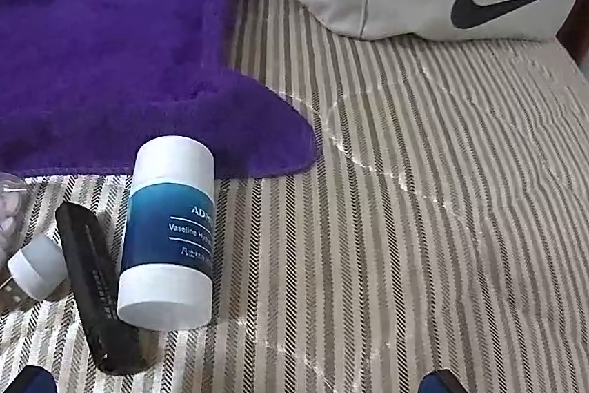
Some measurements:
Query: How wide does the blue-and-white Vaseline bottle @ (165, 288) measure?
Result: approx. 3.4 cm
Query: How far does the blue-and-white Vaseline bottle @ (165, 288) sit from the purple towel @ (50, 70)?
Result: approx. 19.8 cm
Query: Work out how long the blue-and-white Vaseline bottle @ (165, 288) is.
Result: approx. 8.0 cm
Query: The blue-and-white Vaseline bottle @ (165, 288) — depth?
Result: approx. 14.4 cm
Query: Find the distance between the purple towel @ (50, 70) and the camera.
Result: approx. 24.9 cm
